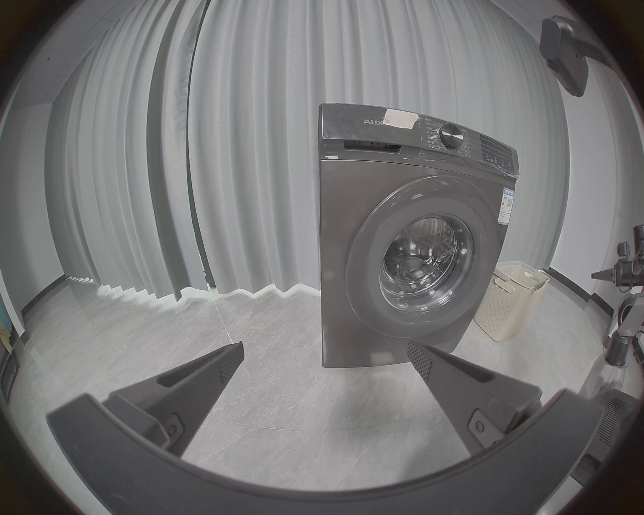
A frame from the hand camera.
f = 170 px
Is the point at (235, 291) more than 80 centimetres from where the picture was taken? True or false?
True

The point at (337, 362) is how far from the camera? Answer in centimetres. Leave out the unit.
60

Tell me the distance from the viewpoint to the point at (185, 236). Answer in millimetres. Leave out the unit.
872

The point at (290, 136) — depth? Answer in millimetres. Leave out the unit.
746

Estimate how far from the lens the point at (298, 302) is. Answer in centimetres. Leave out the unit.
103

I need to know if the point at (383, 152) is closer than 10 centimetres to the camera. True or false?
False

